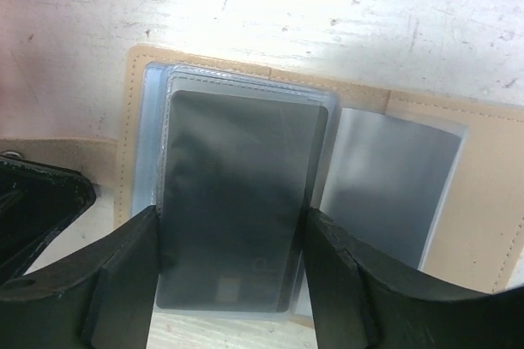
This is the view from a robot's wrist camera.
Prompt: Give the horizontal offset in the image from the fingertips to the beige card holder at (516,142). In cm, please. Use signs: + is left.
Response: -10.1

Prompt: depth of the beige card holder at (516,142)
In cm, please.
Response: 13.0

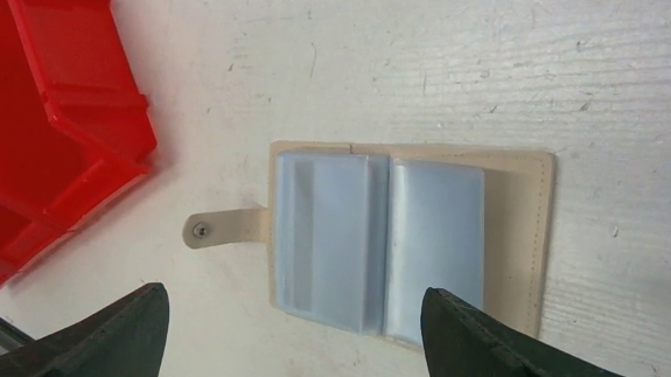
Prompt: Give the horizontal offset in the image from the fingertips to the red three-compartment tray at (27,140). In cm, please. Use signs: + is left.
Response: 22.1

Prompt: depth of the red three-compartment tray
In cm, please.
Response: 41.0

